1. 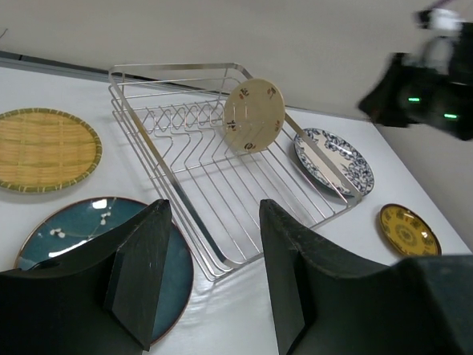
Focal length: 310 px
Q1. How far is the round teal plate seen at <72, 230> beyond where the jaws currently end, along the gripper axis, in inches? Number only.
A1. 5

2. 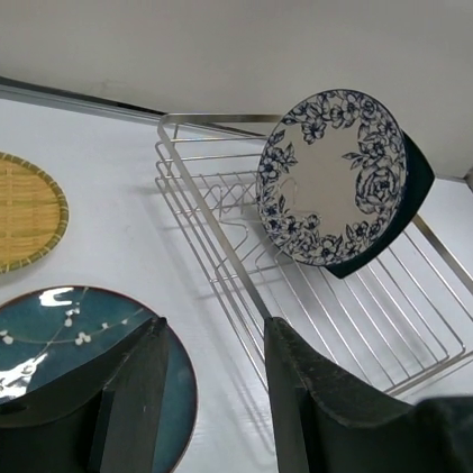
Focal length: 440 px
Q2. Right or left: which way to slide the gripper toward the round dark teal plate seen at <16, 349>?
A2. left

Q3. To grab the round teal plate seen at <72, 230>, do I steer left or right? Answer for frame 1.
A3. left

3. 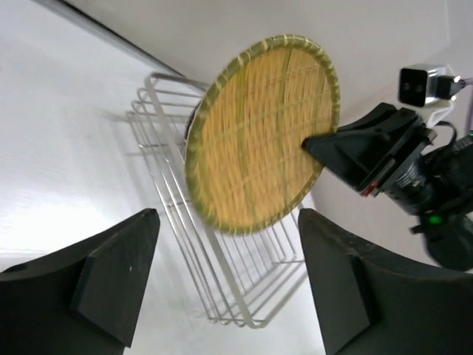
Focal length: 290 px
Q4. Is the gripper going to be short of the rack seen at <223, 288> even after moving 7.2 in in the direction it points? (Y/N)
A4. N

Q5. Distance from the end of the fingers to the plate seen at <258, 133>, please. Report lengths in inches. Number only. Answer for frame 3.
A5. 5

